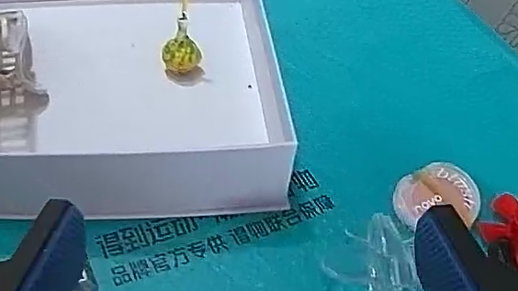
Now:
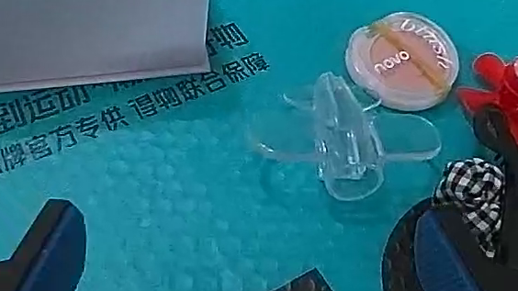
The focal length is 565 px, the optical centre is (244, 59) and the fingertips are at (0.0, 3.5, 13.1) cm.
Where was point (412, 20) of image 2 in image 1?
[447, 169]
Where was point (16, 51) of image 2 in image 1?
[142, 193]
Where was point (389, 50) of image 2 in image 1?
[427, 193]
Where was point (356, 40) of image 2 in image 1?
[402, 186]
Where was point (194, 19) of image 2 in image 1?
[279, 172]
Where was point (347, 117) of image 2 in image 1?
[392, 247]
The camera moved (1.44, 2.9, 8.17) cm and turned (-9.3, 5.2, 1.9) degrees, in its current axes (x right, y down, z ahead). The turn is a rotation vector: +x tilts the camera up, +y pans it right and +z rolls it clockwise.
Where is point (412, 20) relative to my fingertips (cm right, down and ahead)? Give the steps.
Same point in image 1: (447, 169)
Lens distortion: too large to triangulate
Estimated depth ≈ 27.4 cm
Right of the camera ≈ 8.4 cm
Down from the camera ≈ -1.9 cm
Offset = (right, down, depth) - fingertips = (8.4, -1.9, 27.4) - (0.0, 3.5, 13.1) = (8.4, -5.4, 14.3) cm
Is that point where the fingertips would close? no
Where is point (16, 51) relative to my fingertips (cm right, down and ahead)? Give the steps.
Same point in image 1: (142, 193)
Lens distortion: too large to triangulate
Estimated depth ≈ 21.9 cm
Right of the camera ≈ -9.4 cm
Down from the camera ≈ -0.3 cm
Offset = (right, down, depth) - fingertips = (-9.4, -0.3, 21.9) - (0.0, 3.5, 13.1) = (-9.4, -3.8, 8.8) cm
Is that point where the fingertips would close? no
